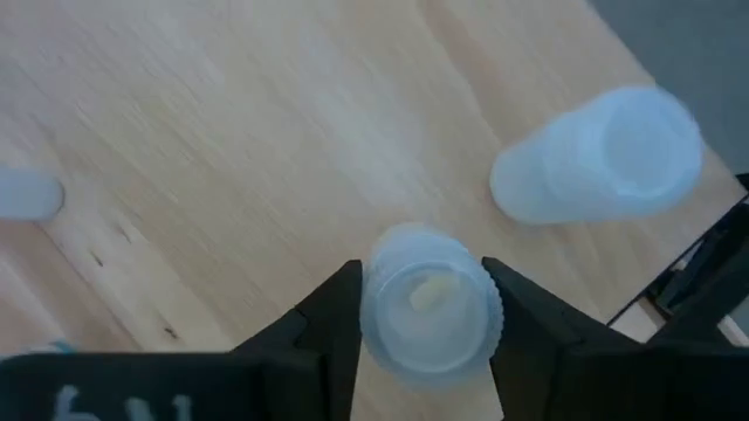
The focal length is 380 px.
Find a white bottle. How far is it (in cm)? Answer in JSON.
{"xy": [606, 165], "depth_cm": 9.4}
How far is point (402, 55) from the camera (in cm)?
15.1
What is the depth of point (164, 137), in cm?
14.4
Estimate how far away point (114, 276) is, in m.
0.282
